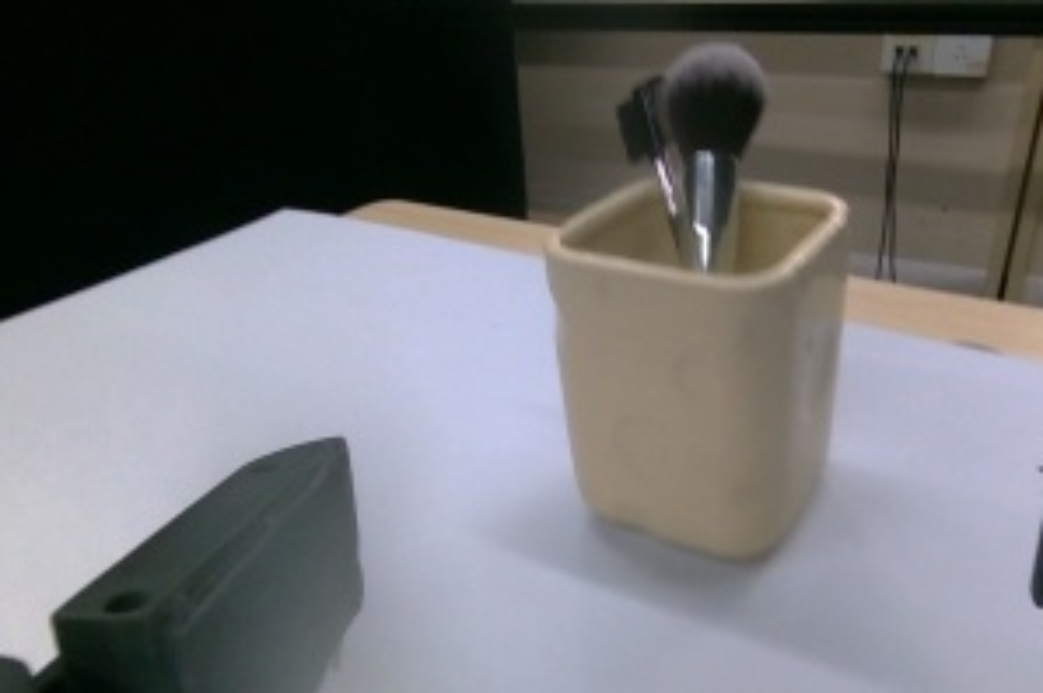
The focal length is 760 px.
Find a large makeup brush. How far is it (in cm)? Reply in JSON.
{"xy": [715, 78], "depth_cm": 24.8}
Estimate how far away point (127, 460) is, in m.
0.347
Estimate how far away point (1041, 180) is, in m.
1.298
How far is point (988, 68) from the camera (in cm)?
123.9
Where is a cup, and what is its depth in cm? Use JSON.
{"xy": [698, 351], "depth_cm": 21.7}
